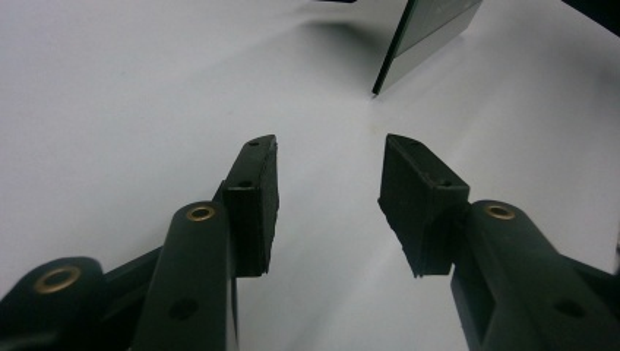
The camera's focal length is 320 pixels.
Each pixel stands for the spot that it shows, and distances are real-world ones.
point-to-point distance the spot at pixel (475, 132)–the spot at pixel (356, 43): 0.115 metres
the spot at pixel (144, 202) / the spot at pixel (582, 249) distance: 0.253 metres
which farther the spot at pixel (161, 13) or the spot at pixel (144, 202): the spot at pixel (161, 13)
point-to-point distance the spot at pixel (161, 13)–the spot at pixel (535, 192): 0.280 metres
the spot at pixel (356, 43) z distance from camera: 0.253 metres
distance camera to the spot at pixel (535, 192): 0.214 metres
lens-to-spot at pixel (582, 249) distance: 0.197 metres
